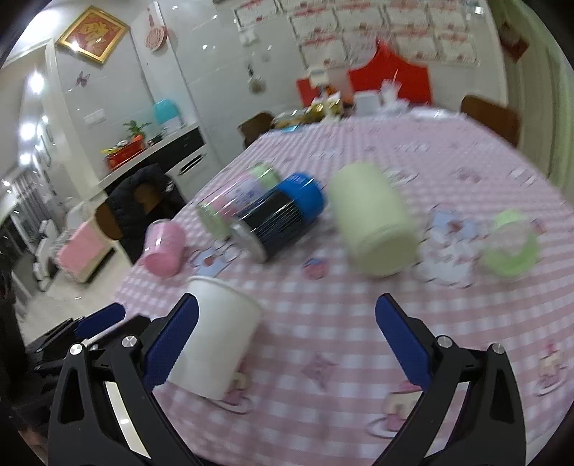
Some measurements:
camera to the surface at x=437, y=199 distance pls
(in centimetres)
Depth: 25.4 centimeters.

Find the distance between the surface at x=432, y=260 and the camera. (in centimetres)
It's 18.9 centimeters away.

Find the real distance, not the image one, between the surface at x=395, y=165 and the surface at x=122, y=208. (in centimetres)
~100.1 centimeters

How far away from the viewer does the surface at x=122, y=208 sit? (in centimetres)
The camera is 77.1 centimeters from the surface at x=122, y=208.

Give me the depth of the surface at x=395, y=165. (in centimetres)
It's about 36.0 centimeters away.

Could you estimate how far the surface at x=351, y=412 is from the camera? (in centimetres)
Estimated at 11.3 centimeters.

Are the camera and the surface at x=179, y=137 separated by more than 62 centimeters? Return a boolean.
true

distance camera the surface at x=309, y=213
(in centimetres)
I'd say 26.2 centimeters.

